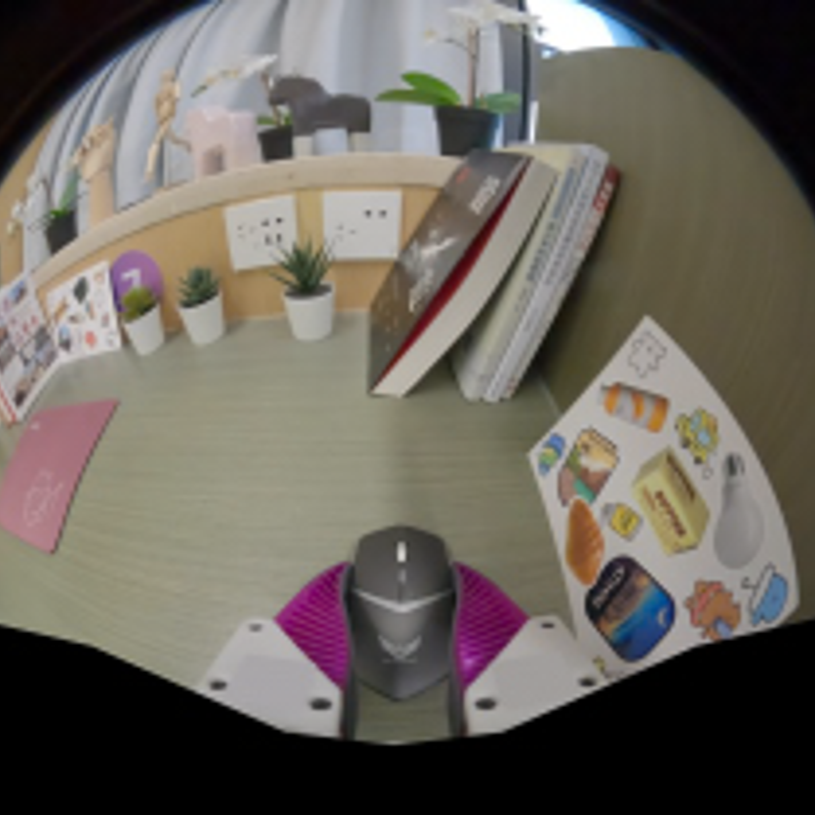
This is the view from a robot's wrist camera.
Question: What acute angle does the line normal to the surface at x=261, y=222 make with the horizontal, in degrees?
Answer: Roughly 1°.

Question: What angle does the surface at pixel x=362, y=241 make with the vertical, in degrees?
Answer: Roughly 1°.

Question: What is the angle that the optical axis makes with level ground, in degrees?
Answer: Roughly 43°.

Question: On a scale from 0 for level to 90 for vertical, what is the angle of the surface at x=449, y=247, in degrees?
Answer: Roughly 63°.

